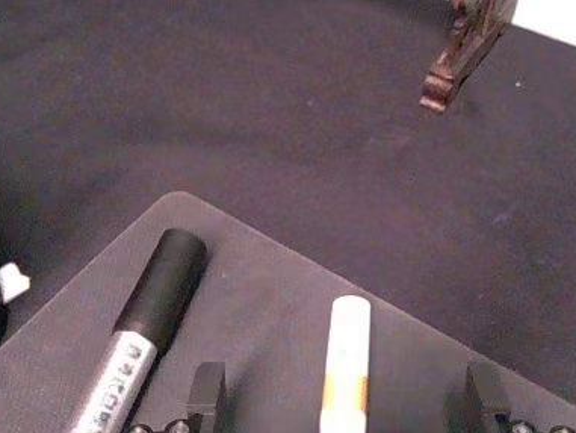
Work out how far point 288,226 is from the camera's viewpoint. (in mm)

258 mm

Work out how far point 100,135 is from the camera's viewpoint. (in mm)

296 mm

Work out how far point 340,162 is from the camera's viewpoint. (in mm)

281 mm

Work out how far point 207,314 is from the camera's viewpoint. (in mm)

232 mm

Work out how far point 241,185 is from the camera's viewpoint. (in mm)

274 mm

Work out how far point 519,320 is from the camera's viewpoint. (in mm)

228 mm

